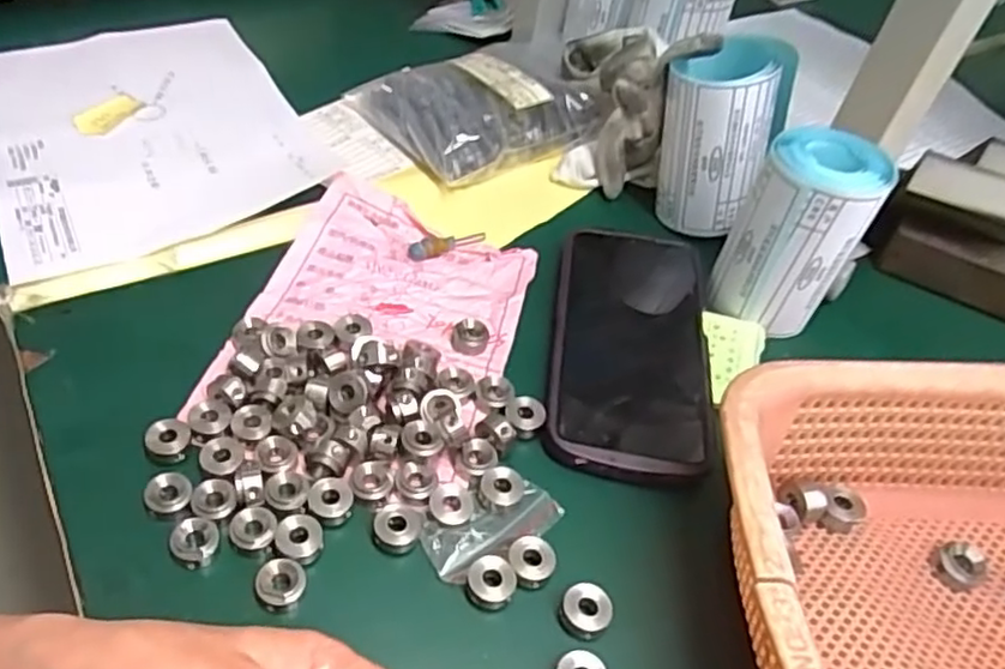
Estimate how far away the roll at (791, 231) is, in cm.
40.2
